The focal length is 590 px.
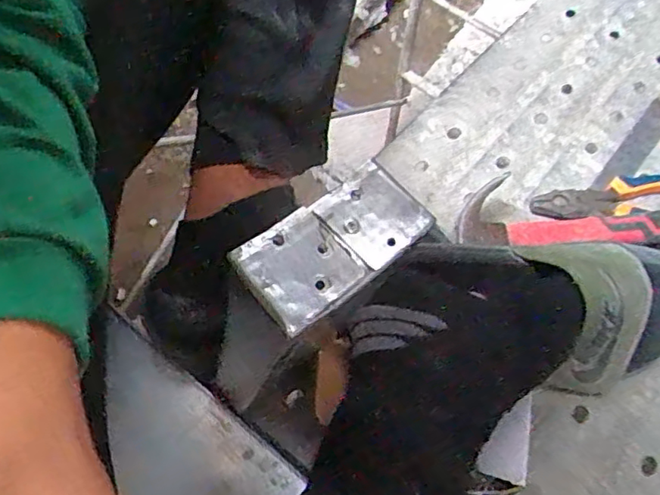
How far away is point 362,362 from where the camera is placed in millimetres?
391

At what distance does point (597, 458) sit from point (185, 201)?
0.376m

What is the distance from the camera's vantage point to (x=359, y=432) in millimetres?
388

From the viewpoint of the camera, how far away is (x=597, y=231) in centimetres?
50.8

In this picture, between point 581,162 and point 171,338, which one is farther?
point 581,162

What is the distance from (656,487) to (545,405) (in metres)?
0.100

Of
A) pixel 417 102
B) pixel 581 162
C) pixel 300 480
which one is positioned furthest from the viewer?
pixel 417 102

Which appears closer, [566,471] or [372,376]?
[372,376]

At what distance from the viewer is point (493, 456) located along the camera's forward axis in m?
0.386

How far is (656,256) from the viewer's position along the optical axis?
1.491ft

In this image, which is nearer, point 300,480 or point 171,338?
point 300,480

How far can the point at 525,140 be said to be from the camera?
25.39 inches

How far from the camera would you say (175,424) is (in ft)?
1.350

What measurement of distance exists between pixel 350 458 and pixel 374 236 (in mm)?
220

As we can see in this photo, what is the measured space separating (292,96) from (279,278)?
0.278 meters

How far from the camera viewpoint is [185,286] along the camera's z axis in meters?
0.437

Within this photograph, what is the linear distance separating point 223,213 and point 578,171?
1.197ft

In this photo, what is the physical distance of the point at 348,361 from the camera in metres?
0.392

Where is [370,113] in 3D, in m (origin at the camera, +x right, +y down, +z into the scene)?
(0.189, -0.623, 2.741)

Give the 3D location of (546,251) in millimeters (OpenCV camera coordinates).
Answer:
(169, 3, 461)

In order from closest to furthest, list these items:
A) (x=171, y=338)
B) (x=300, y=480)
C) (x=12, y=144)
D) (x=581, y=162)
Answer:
(x=12, y=144) → (x=300, y=480) → (x=171, y=338) → (x=581, y=162)

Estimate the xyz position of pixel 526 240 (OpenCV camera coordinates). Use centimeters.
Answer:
(16.9, -0.6, 50.6)

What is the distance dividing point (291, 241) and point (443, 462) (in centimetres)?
24.3
